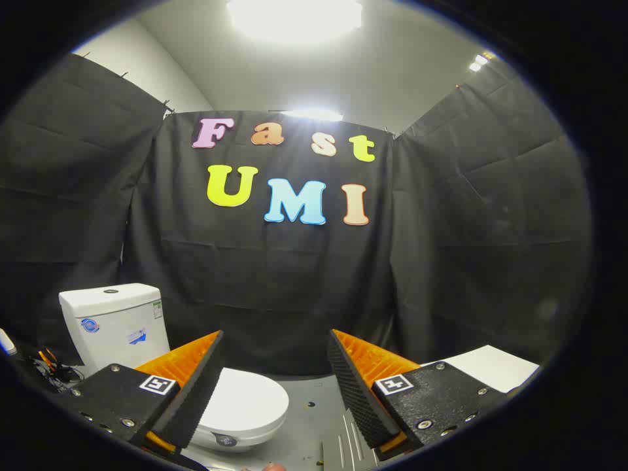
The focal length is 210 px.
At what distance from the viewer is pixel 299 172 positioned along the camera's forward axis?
130.3 cm

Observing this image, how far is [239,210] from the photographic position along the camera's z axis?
119.6 centimetres

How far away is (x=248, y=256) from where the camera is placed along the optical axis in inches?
46.38

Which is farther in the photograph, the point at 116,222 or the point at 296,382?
the point at 296,382

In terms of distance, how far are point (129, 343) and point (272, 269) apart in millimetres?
913

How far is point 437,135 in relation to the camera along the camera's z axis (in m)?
0.949

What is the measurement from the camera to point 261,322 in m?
1.144

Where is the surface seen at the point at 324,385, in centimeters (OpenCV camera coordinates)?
(12.5, 119.2, 110.0)

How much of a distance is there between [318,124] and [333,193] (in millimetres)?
672

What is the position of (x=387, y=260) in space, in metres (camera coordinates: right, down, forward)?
(0.459, 0.169, 1.242)

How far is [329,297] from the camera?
48.27 inches

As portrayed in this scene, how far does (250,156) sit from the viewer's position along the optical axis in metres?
1.272

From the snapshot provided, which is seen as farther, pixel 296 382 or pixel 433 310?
pixel 296 382

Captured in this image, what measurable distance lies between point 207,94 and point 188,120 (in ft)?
4.567

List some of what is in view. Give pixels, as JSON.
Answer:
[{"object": "toilet lid", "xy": [244, 402]}, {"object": "cistern", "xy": [115, 324]}]

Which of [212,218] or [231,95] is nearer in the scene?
[212,218]

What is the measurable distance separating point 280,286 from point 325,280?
271 mm

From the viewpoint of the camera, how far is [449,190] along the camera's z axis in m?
0.888
